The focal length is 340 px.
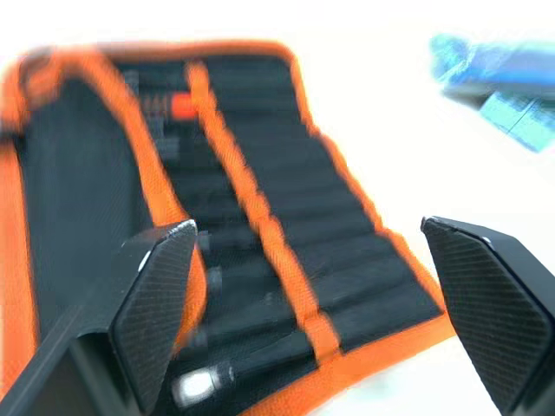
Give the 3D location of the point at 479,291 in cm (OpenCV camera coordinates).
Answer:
(4.4, 1.8, 7.5)

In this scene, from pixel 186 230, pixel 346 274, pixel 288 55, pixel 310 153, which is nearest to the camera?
pixel 186 230

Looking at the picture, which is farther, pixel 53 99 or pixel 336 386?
pixel 53 99

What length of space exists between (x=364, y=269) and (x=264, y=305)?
52 mm

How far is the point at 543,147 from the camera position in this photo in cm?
33.2

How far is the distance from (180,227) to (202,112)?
0.468ft

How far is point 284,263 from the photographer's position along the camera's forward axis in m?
0.151

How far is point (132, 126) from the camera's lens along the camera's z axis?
0.182 metres

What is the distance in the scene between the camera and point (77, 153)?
0.534 feet

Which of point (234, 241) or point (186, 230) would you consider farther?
point (234, 241)

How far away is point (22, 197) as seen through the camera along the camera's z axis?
142 millimetres

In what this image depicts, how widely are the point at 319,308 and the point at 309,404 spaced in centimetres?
3.6

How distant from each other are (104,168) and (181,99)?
0.080 metres

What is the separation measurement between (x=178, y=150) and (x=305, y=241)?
84 millimetres

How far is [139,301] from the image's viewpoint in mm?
63

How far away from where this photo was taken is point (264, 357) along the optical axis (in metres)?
0.122

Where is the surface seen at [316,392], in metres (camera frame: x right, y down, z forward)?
(0.014, 0.063, 0.117)

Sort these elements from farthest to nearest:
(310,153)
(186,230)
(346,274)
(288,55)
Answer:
(288,55), (310,153), (346,274), (186,230)

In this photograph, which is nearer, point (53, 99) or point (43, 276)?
point (43, 276)

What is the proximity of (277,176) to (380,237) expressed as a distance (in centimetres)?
6.5

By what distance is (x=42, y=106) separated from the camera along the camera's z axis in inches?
7.06

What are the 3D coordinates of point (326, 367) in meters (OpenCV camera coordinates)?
(0.018, 0.057, 0.123)

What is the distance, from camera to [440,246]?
93 millimetres
